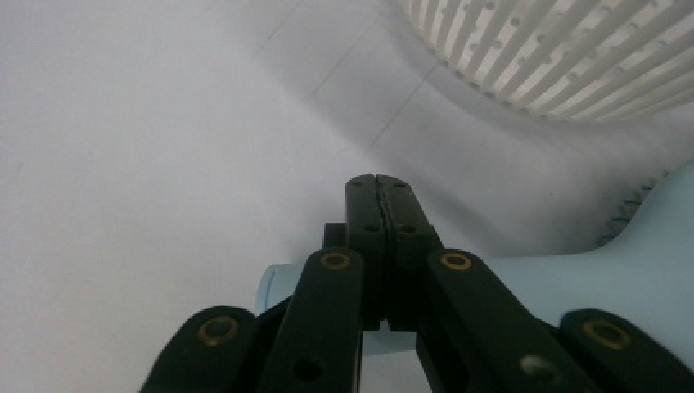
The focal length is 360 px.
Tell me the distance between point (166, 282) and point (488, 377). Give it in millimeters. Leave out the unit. 122
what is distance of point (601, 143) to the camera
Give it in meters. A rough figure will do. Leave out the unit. 0.13
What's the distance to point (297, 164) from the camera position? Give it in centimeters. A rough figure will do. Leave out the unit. 13
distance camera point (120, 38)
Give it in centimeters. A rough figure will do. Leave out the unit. 15
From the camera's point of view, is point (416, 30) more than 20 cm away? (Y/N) N
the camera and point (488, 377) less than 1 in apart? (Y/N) N
